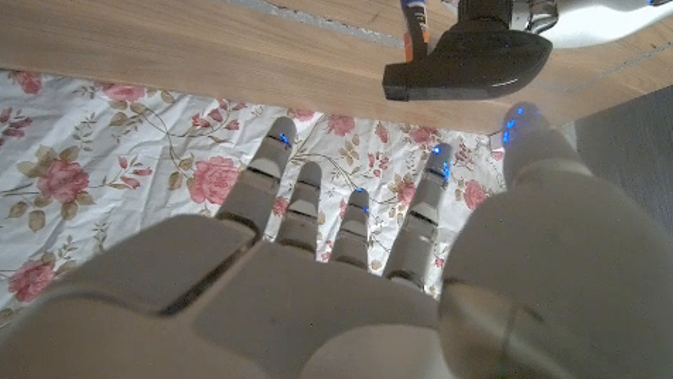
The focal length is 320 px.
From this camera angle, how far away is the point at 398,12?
0.39 m

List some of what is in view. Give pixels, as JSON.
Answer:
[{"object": "sprayer", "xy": [474, 51]}]

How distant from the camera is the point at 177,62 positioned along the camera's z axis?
50.0cm

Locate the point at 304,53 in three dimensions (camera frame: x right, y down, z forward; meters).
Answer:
(-0.042, -0.185, 0.478)

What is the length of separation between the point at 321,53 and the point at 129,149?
0.34 meters

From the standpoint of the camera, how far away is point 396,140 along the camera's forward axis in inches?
29.03

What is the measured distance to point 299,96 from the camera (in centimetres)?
61.3

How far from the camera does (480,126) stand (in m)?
0.80

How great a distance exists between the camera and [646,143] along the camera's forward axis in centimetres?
145.0

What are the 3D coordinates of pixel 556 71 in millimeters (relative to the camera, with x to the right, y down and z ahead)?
(411, -204, 531)

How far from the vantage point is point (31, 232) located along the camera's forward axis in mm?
505

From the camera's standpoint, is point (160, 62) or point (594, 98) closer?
point (160, 62)

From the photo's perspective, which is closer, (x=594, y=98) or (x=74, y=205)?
(x=74, y=205)

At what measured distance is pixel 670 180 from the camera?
53.71 inches

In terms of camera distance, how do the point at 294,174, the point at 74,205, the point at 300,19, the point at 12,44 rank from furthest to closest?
the point at 294,174, the point at 74,205, the point at 12,44, the point at 300,19

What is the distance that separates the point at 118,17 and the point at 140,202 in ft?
0.82

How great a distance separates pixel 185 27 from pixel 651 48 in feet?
2.38

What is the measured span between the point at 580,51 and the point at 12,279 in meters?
0.89
